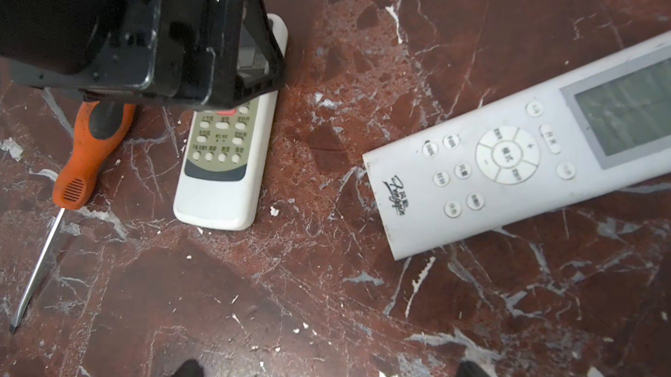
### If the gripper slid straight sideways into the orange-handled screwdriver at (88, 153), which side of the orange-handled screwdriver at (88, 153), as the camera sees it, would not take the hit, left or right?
left

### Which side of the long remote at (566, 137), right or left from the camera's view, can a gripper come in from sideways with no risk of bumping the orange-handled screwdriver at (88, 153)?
right

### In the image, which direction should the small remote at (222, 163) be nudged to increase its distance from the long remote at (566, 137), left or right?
left

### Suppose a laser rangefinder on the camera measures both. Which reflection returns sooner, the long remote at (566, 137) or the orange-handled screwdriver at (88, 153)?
the long remote

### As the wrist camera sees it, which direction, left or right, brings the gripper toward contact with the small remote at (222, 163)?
left

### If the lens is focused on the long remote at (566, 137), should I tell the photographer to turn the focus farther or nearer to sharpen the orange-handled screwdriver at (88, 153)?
farther

